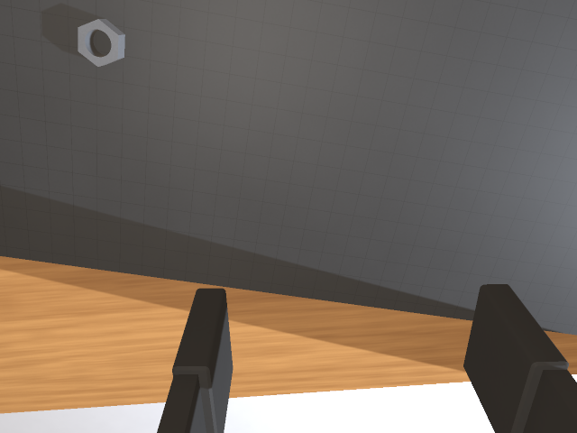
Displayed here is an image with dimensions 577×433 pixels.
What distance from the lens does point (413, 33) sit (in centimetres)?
18.9

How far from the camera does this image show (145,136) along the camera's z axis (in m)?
0.206

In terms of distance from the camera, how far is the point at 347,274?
0.236 meters

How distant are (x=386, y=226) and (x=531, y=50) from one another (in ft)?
0.328

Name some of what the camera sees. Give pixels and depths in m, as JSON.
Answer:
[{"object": "nut", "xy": [88, 45], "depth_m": 0.185}]

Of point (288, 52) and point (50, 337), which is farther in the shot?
point (50, 337)

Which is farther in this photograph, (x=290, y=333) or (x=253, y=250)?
(x=290, y=333)

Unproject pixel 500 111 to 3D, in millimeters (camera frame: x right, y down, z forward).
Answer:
(96, -48, 202)

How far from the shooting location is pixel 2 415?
1346mm

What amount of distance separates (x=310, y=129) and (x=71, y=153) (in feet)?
0.367

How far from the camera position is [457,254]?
0.232 m

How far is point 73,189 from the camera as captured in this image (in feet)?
0.709

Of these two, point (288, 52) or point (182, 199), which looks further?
point (182, 199)

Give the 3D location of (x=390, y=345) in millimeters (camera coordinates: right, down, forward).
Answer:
(59, 75, 258)

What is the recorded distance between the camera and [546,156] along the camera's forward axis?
211 mm

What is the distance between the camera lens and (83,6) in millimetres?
184

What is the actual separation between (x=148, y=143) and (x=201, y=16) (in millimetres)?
61

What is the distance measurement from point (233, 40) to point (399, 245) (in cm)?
12.7
